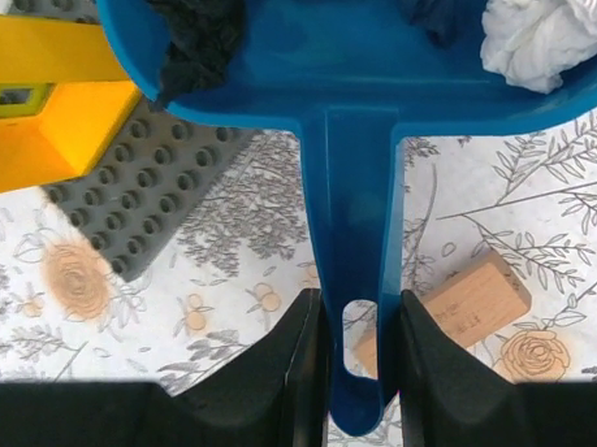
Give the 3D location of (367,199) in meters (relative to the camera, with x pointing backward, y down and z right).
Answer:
(-0.119, -0.005, 0.015)

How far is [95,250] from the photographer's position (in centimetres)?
31.4

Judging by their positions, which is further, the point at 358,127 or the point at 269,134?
the point at 269,134

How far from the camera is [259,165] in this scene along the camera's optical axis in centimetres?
25.3

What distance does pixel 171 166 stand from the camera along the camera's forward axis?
263mm

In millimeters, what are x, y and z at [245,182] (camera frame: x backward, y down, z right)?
(-259, -18, -23)

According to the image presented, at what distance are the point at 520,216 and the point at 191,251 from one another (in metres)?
0.158

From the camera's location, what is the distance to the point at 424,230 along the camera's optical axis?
0.227 metres

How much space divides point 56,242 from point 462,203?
0.740 ft

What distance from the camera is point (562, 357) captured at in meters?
0.215

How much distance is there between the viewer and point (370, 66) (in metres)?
0.126

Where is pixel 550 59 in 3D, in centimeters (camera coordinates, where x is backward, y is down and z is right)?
(-10.1, -3.1, 4.8)

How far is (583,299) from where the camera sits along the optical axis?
0.205m

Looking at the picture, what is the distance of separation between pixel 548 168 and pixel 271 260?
130mm

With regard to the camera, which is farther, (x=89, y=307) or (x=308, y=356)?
(x=89, y=307)

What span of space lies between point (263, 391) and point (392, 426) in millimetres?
202

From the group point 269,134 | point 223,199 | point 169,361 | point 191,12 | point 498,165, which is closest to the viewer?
point 191,12

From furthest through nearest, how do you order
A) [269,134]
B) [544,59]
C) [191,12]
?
[269,134], [191,12], [544,59]

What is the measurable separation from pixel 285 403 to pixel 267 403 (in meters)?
0.011

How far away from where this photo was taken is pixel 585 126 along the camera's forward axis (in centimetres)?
18.8

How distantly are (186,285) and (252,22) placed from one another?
7.29 inches

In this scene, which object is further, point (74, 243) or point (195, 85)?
point (74, 243)

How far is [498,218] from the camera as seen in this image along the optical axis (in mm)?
211
